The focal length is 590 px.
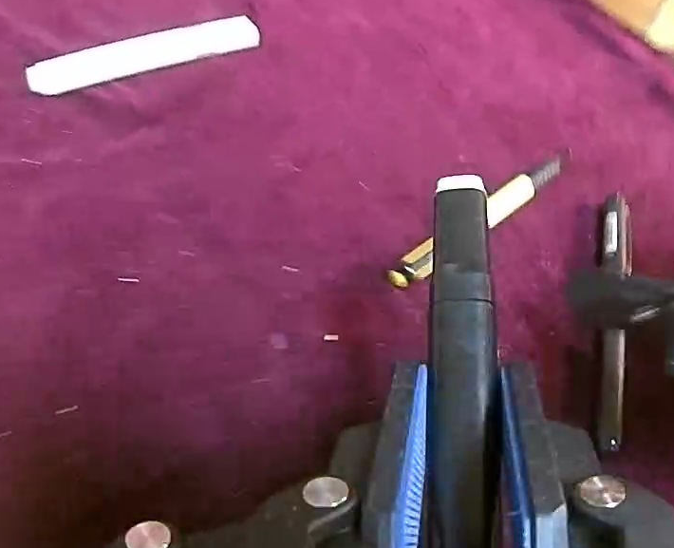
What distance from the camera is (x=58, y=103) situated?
246 millimetres

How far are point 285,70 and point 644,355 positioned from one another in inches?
8.79

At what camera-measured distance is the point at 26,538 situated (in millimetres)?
136

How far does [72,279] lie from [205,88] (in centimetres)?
12.5

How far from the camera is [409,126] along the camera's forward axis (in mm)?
281

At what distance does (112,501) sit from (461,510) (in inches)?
4.02

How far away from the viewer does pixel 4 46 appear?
0.27 metres

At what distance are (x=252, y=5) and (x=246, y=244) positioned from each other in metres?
0.20

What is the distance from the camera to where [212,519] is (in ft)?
0.50

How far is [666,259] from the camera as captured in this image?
9.86 inches

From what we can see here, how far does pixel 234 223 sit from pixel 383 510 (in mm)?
160

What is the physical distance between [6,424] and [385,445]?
0.13m

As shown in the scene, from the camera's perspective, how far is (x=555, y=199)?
264mm

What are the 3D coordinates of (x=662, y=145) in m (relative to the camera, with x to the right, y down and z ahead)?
(0.202, -0.080, 0.320)

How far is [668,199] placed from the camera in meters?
0.28

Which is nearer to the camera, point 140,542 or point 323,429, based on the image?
point 140,542

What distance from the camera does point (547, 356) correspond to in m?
0.20

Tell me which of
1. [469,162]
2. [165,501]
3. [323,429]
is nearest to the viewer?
[165,501]

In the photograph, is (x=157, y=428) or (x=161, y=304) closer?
(x=157, y=428)

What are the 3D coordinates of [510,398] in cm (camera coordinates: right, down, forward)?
(3.2, 2.4, 10.5)

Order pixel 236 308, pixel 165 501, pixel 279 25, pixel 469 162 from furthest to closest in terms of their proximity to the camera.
pixel 279 25 > pixel 469 162 > pixel 236 308 > pixel 165 501

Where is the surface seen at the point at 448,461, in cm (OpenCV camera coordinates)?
(2.0, 3.6, 10.7)

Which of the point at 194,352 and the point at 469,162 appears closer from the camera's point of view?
the point at 194,352
